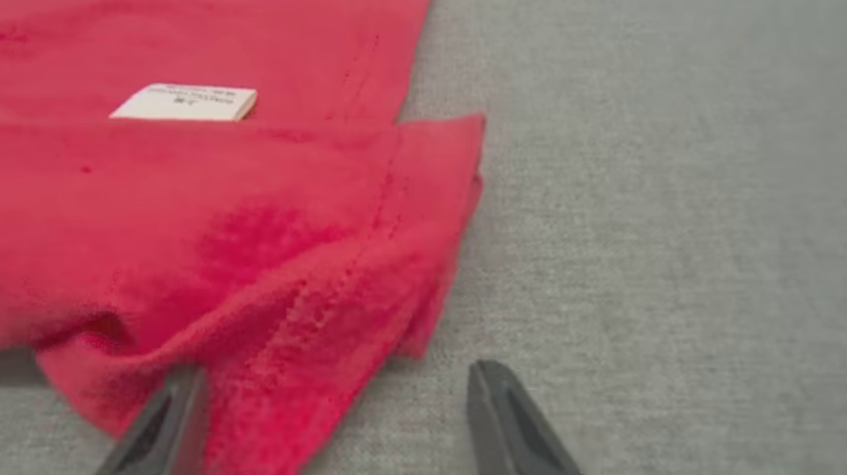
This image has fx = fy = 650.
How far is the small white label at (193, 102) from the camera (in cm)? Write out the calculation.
Physical size: about 3.1 cm
Endpoints: (126, 101), (253, 103)
Apparent size = sqrt((253 - 126)^2 + (103 - 101)^2) = 127 px
Distance from the camera = focal length * physical size / apparent size = 650 * 3.1 / 127 = 15.9 cm
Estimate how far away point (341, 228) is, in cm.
11.8
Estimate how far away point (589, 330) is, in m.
0.11
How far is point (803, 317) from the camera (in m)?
0.11
